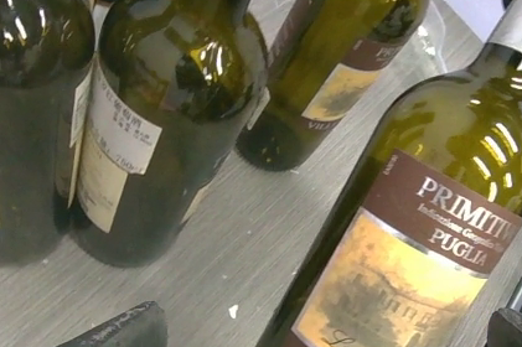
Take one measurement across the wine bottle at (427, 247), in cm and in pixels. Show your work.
Real span ≈ 6.7 cm
Edge pixels: (339, 199), (486, 280)
Apparent span = √((486 − 339)² + (280 − 199)²) = 168 px
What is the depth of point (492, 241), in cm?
20.1
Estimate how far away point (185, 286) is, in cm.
39.2
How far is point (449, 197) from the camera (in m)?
0.19
